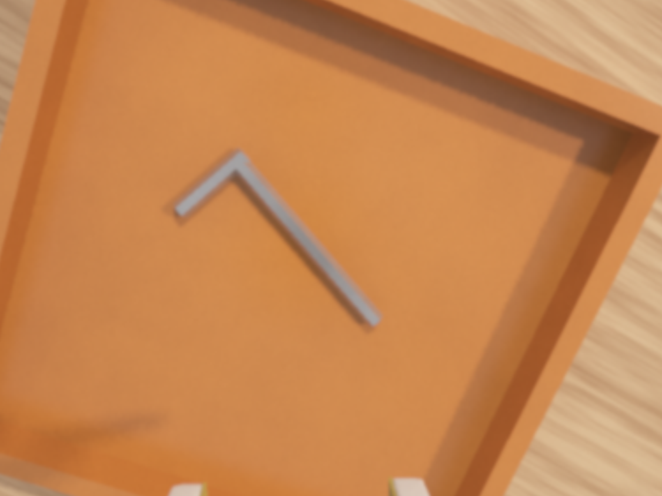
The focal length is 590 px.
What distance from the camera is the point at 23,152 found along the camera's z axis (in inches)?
6.47

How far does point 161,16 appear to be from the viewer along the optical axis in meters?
0.172

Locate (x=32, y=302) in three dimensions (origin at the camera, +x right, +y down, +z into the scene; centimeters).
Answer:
(-9.7, 1.8, 19.0)

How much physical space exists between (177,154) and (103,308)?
0.185 ft

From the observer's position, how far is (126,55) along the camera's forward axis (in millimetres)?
174

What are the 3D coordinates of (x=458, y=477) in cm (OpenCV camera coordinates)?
(4.5, 8.2, 21.2)

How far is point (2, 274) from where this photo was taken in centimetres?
17.7

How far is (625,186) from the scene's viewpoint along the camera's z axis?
0.179 meters

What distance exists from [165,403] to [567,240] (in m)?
0.144

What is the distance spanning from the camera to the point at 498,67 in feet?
0.541

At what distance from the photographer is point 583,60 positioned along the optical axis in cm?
18.3

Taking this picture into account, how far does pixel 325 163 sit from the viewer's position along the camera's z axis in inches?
7.25

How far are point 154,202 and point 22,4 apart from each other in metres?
0.068
